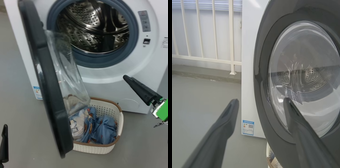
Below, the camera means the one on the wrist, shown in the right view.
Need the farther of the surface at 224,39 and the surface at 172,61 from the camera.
surface at 172,61
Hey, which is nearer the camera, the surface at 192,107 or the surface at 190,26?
surface at 192,107
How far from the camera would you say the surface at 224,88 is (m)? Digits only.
1.21
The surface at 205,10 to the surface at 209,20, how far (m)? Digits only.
0.10
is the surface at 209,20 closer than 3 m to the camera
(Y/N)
Y
